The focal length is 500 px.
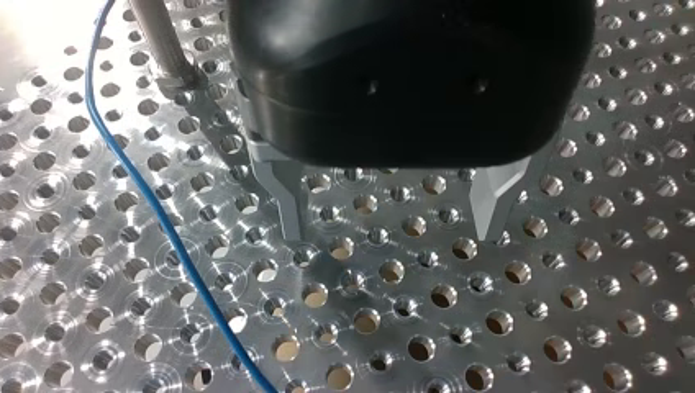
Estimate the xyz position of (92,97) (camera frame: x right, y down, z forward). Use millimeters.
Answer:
(-110, -48, 211)

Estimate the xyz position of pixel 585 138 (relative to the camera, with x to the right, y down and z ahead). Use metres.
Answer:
(0.095, -0.030, 0.204)

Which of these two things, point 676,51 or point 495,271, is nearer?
point 495,271

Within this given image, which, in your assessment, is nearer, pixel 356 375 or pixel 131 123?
pixel 356 375

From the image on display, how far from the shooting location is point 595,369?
16.3cm

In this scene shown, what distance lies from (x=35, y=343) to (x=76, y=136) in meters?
0.083

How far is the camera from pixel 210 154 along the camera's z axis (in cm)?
19.9

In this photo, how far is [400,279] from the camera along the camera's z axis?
0.177m

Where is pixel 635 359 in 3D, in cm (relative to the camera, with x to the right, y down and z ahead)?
(9.3, 4.9, 16.5)

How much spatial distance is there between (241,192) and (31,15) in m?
0.143

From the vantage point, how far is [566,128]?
20.6 centimetres

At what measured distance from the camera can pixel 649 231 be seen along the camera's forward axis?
187mm

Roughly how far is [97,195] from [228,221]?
0.171ft

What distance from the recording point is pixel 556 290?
0.175m

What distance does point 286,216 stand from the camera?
158 mm

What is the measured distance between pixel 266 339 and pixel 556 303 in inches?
3.95

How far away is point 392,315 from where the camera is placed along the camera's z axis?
6.73 inches

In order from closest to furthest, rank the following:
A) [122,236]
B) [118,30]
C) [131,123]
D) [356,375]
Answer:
[356,375] < [122,236] < [131,123] < [118,30]

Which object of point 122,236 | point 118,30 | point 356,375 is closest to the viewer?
point 356,375

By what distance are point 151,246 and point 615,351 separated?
16.5cm

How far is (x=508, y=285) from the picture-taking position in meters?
0.176

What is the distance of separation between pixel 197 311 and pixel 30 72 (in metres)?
0.137

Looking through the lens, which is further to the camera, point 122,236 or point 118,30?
point 118,30
